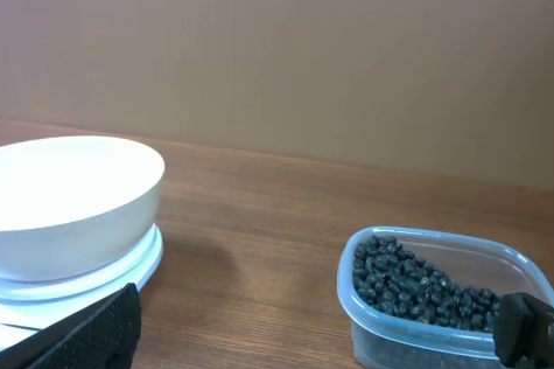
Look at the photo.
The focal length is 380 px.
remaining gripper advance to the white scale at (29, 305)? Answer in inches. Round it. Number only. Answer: 6
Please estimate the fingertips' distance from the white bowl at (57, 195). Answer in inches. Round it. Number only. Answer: 15
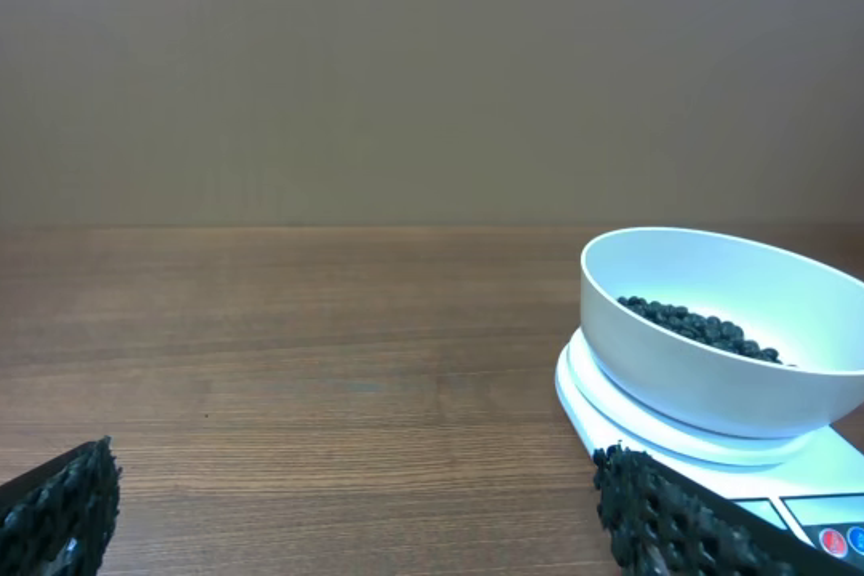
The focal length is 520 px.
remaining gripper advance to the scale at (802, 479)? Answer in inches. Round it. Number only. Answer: 5
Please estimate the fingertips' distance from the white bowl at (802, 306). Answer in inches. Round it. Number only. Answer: 14
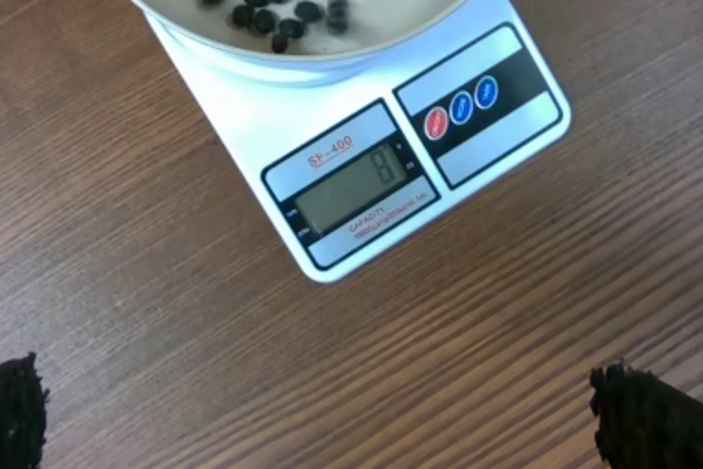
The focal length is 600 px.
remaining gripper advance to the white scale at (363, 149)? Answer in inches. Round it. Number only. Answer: 7
